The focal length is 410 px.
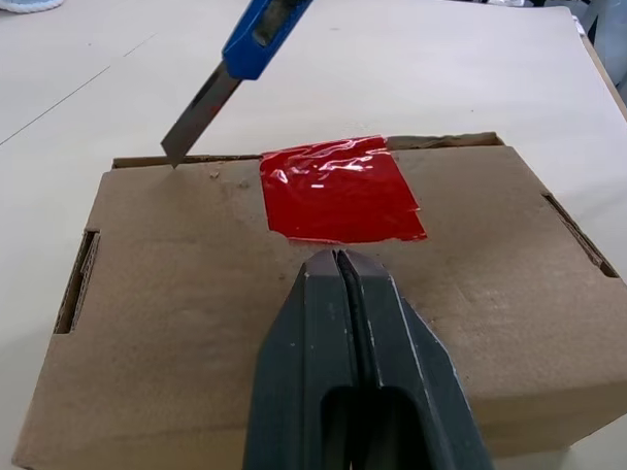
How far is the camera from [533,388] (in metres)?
0.087

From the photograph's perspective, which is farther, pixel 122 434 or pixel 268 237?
pixel 268 237

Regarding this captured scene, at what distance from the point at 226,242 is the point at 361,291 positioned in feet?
0.182

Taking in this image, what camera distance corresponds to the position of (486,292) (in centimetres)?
10.6

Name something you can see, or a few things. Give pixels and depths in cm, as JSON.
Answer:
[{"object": "box", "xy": [185, 301], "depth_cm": 10.2}, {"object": "cutter", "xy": [257, 27], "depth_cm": 12.2}, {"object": "tape", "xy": [341, 188], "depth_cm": 13.3}]

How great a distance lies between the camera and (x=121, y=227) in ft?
0.384

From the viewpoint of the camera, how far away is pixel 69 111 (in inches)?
11.81

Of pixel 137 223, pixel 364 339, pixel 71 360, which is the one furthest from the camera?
pixel 137 223

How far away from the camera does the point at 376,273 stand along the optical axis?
7.9 centimetres

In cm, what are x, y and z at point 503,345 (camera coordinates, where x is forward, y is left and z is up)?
(9.4, -4.4, -2.6)

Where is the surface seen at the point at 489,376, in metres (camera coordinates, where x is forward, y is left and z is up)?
(0.088, -0.038, -0.031)

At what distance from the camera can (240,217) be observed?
0.402 feet

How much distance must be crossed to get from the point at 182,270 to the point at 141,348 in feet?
0.080

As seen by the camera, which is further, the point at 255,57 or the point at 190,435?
the point at 255,57

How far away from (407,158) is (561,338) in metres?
0.076

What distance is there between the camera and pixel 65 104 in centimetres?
30.8

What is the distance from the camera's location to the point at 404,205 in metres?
0.129

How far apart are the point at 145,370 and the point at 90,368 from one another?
0.012m
